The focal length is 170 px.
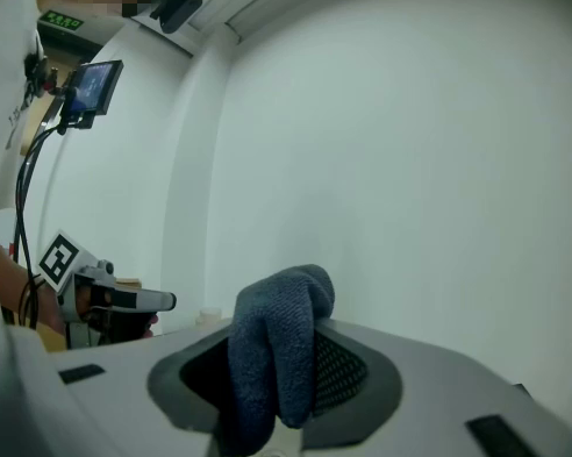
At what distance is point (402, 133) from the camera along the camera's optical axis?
38.0 cm

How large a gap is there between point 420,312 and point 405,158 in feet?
1.16

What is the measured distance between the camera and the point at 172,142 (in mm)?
688

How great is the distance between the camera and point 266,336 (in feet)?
0.25

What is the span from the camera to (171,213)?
2.043ft

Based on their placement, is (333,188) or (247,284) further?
(247,284)

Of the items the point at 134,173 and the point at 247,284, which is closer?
the point at 247,284

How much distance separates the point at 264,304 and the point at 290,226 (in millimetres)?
452

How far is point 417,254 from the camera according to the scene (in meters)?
0.33

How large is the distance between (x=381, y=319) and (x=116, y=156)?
1.26 m

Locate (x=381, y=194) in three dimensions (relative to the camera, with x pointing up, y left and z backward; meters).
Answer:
(0.082, -0.233, -0.397)

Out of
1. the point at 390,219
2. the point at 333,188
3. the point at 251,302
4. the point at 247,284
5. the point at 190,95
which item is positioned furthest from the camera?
the point at 190,95

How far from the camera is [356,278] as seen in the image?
0.40m

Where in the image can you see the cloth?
(274, 356)

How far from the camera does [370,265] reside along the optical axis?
389 millimetres

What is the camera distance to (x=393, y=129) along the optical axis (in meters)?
0.40

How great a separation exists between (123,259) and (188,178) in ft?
1.75

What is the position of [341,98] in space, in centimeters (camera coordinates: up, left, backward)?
(42.7, -18.6, -49.4)
